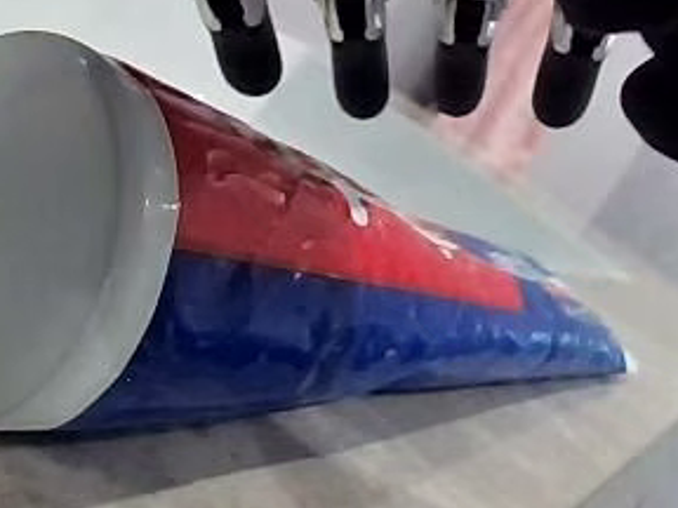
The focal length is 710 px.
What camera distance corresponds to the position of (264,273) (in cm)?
9.5

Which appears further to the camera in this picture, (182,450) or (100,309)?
(182,450)

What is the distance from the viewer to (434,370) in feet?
0.482

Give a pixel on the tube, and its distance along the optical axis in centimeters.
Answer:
(309, 257), 10.5 centimeters

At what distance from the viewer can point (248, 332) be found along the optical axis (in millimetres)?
94

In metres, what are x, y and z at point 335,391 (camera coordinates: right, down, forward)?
(0.000, 0.024, 0.122)

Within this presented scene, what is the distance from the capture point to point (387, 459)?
0.413 feet

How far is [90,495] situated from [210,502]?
1.7cm

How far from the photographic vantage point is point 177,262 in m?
0.082

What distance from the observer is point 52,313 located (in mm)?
77

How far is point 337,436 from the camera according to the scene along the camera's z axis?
0.123 m

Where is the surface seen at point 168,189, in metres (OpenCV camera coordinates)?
(-0.019, -0.007, 0.081)

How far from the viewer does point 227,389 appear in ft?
0.319

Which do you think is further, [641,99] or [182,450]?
[182,450]

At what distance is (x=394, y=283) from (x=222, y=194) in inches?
1.86

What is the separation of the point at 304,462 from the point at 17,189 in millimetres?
60

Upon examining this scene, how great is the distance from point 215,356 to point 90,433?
17 mm
